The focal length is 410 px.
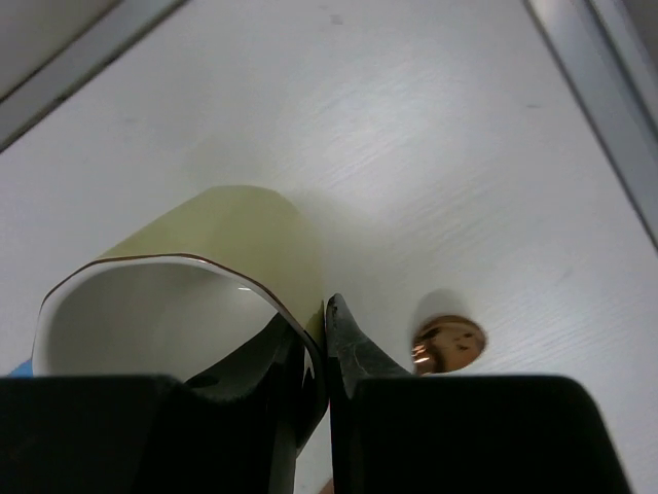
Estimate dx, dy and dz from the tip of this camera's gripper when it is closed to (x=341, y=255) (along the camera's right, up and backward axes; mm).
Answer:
(13, 15, -127)

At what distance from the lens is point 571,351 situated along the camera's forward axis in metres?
0.265

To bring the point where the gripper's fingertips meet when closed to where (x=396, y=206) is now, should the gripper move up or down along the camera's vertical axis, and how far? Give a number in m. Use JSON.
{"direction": "up", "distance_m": 0.048}

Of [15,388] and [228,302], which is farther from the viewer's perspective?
[228,302]

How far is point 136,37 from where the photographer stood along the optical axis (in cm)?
27.5

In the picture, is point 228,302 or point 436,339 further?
point 436,339

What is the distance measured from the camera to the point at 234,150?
0.903 ft

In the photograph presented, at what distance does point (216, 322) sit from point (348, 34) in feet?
0.635

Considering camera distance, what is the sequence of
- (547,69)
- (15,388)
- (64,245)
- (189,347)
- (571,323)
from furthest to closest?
(64,245) > (571,323) > (547,69) > (189,347) > (15,388)

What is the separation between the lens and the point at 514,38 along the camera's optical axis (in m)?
0.240

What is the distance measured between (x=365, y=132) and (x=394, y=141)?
0.76 inches

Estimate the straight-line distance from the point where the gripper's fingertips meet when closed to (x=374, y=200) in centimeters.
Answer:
13.3

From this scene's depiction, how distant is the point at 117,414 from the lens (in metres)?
0.032

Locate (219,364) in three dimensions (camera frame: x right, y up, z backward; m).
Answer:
(-0.023, -0.023, -0.083)

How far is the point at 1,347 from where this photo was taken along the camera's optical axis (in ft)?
1.082

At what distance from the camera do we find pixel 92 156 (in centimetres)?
29.2

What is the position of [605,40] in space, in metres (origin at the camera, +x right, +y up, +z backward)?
(0.163, 0.124, -0.239)

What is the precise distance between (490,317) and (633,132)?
0.141 m

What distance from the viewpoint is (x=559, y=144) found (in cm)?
24.6

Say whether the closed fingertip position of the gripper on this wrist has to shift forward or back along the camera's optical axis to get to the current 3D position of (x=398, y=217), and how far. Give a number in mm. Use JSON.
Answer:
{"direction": "forward", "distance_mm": 117}

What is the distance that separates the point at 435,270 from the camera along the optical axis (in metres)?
0.268

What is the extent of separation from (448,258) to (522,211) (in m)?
0.054

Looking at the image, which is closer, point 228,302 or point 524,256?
point 228,302

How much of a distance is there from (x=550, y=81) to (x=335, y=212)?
15.2cm

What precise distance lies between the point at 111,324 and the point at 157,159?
181mm

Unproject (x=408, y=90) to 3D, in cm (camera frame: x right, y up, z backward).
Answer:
(4.8, 10.0, -25.3)

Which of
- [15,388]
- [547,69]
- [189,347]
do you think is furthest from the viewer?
[547,69]
